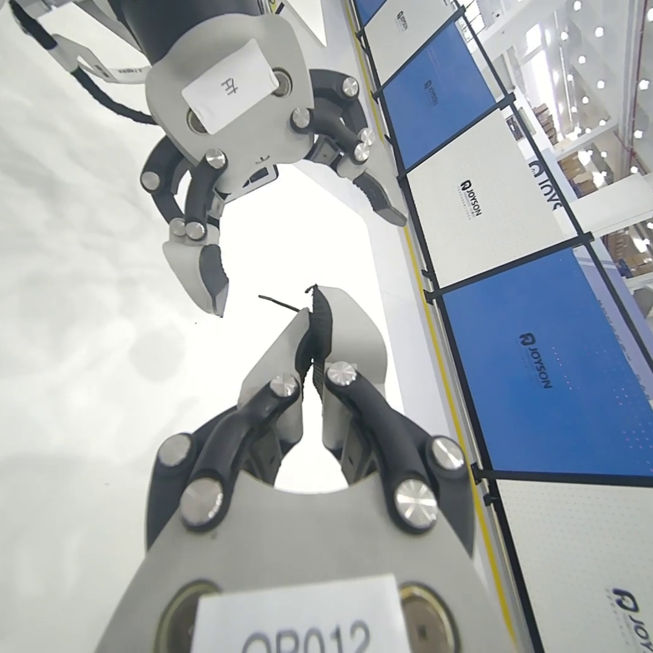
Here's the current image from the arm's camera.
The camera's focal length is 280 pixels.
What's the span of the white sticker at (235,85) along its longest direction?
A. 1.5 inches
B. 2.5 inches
A
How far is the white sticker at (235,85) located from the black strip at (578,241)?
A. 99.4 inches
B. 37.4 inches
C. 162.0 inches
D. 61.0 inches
A
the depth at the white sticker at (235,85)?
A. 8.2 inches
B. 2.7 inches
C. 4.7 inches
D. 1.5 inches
C
